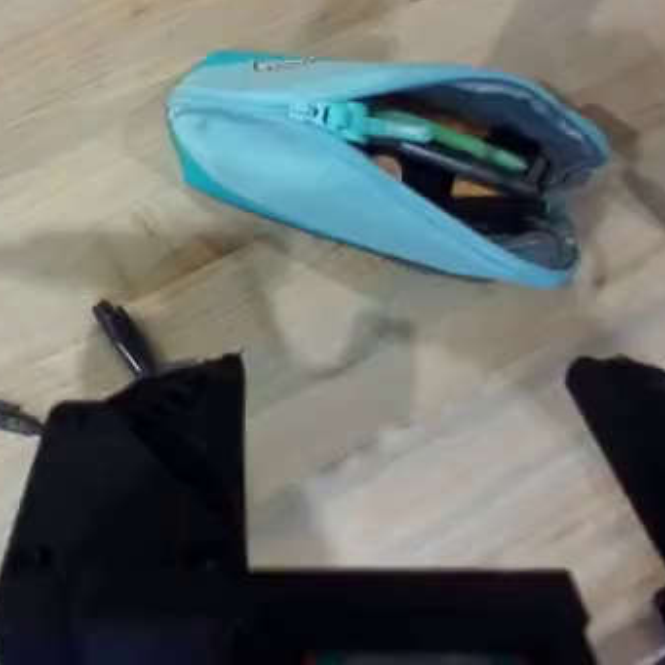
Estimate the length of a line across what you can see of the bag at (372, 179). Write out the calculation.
Physical size ≈ 9.4 cm
Endpoints: (354, 244), (406, 64)
Size in the image = sqrt((406 - 354)^2 + (244 - 64)^2) = 187 px
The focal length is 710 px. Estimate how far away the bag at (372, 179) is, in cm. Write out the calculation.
Depth = focal length * physical size / size in the image = 710 * 9.4 / 187 = 35.7 cm
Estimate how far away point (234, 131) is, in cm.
34.9
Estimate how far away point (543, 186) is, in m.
0.40
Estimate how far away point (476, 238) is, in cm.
33.7
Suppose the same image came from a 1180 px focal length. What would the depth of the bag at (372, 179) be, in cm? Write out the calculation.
Depth = focal length * physical size / size in the image = 1180 * 9.4 / 187 = 59.3 cm
